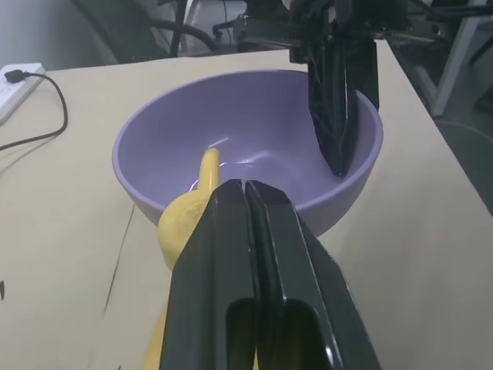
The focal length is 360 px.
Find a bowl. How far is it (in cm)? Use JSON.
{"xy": [248, 138], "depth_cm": 24.4}
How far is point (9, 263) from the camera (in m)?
0.383
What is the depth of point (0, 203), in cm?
45.5
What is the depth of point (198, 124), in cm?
24.1
